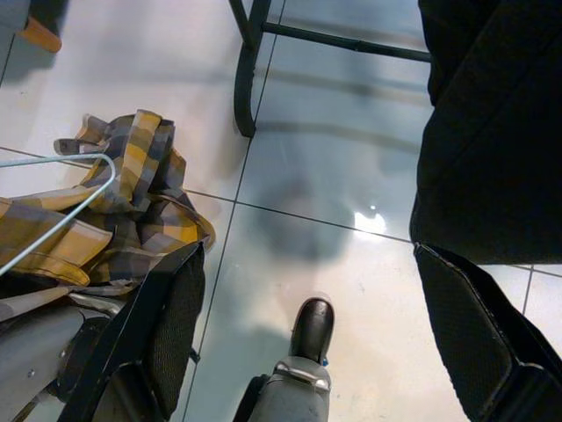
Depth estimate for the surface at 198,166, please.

71.7 cm.

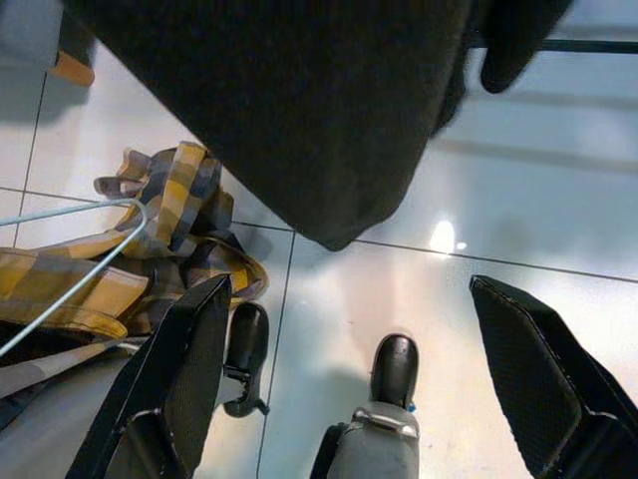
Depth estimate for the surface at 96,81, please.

80.0 cm.

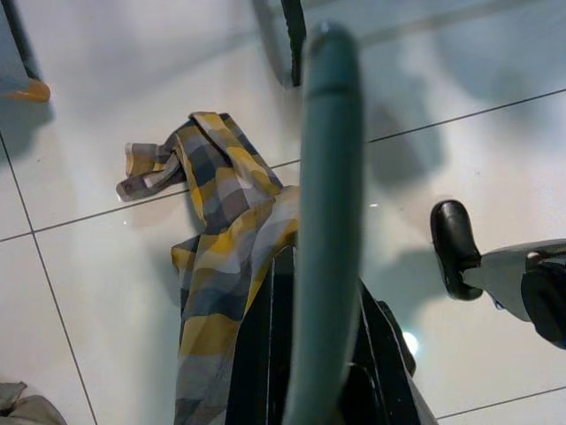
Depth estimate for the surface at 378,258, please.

67.5 cm.

